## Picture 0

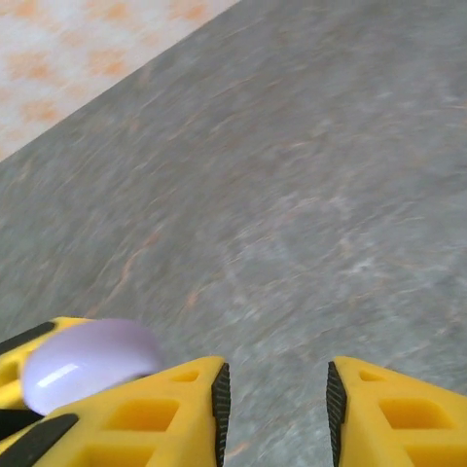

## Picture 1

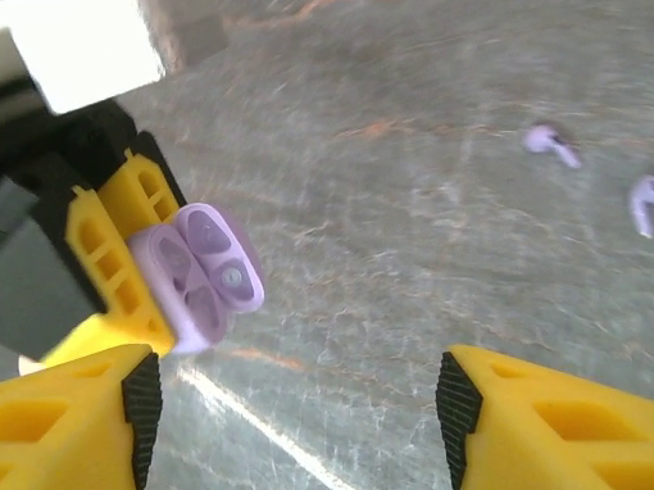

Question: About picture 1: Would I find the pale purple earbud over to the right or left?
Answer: right

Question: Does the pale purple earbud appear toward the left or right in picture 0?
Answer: left

